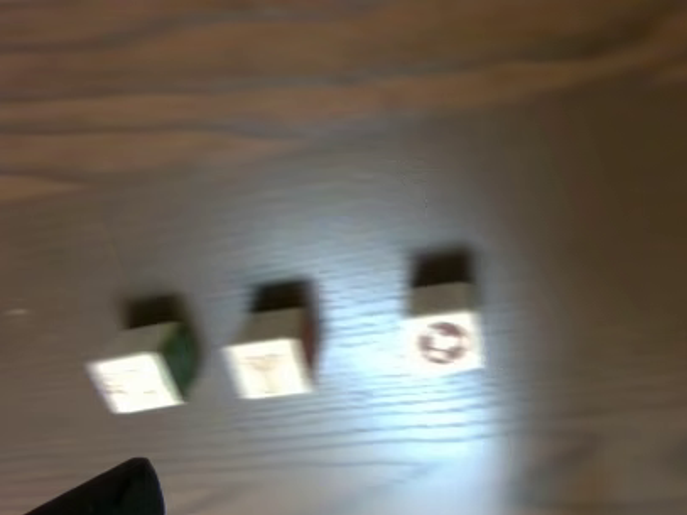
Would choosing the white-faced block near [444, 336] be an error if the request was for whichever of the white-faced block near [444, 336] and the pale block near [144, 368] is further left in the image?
Yes
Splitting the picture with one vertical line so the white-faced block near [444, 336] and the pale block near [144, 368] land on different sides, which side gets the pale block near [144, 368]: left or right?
Left
